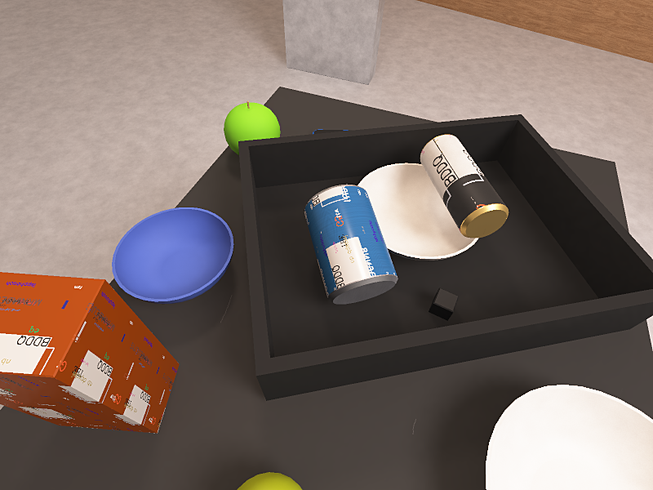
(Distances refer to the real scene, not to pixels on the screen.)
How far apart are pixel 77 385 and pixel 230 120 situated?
1.269 ft

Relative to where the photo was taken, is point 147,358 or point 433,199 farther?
point 433,199

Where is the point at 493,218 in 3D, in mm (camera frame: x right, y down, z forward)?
(178, -28, 381)

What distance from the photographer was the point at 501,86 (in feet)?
6.926

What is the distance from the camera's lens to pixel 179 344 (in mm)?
371

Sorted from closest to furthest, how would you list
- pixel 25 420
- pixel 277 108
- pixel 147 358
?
pixel 147 358
pixel 25 420
pixel 277 108

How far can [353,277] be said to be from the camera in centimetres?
33.3

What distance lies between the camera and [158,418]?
320 mm

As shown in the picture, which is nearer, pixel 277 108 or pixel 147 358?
pixel 147 358

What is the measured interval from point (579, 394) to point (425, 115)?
1816mm

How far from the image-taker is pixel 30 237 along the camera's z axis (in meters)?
1.344

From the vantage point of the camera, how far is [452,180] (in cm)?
40.6

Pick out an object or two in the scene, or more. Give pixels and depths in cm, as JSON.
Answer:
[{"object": "cube", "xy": [443, 304], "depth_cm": 37.9}, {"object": "bowl", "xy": [173, 256], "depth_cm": 43.3}, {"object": "can", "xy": [463, 187], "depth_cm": 39.3}, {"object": "box", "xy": [80, 355], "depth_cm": 21.2}]

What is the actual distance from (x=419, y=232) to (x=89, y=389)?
375mm

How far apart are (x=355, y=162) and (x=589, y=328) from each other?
0.335 meters

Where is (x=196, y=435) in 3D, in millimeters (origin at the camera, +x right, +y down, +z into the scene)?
(-117, 171, 320)

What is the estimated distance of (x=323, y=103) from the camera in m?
0.651

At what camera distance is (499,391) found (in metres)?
0.351
